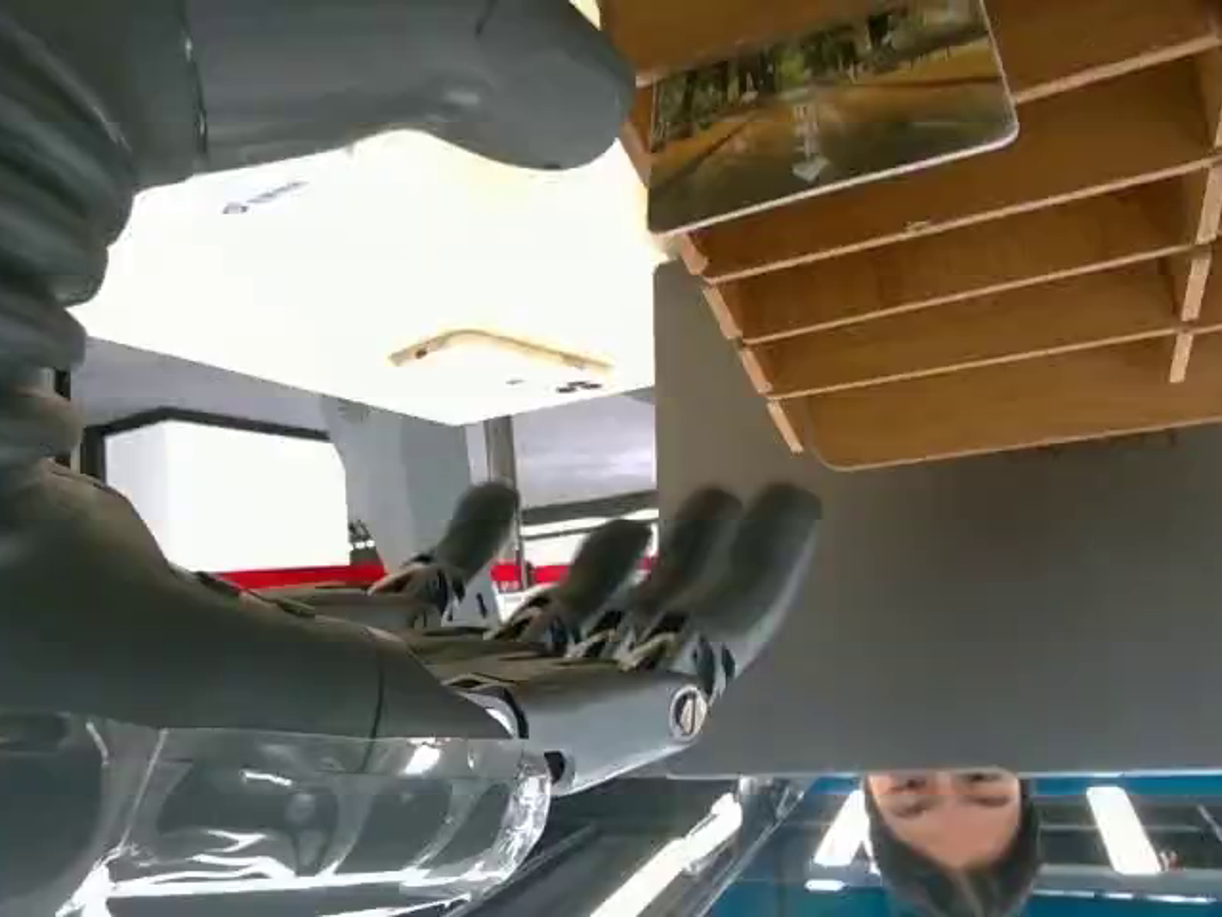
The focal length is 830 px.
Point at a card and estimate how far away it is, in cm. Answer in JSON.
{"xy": [829, 107], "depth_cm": 11.7}
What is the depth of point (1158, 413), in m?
0.200
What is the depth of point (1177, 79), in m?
0.147
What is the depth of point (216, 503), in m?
3.026
